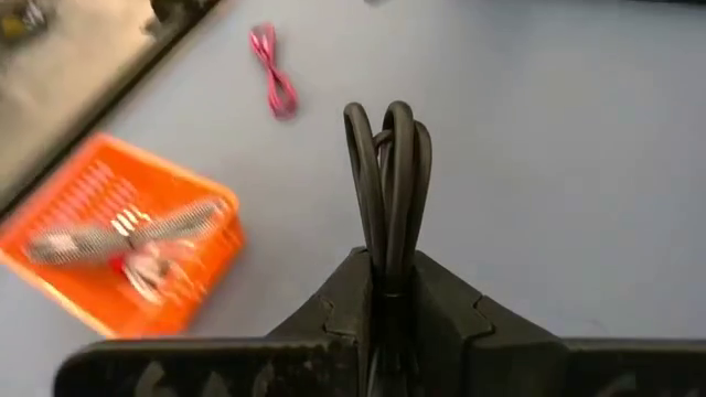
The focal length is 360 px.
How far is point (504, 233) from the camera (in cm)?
26.9
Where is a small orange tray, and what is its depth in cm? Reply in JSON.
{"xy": [114, 178], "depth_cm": 31.6}
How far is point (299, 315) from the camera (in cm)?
6.5
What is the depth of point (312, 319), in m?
0.064
